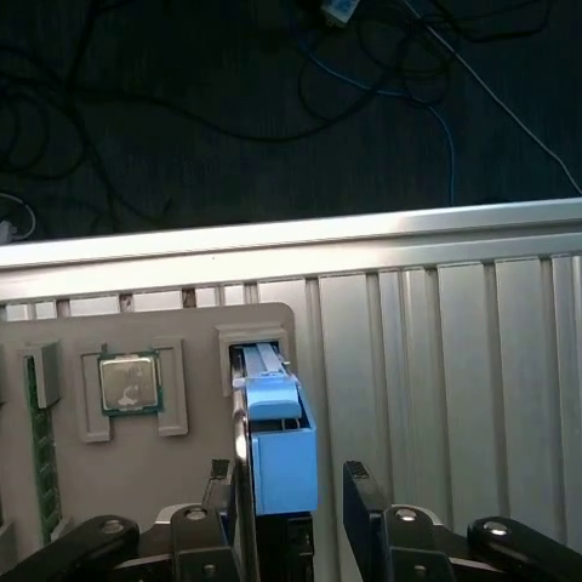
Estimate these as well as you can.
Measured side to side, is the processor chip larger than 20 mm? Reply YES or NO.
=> YES
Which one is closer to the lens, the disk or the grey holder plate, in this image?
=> The disk
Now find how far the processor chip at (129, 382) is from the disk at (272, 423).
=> 158 mm
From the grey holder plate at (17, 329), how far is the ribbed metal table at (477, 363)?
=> 298 mm
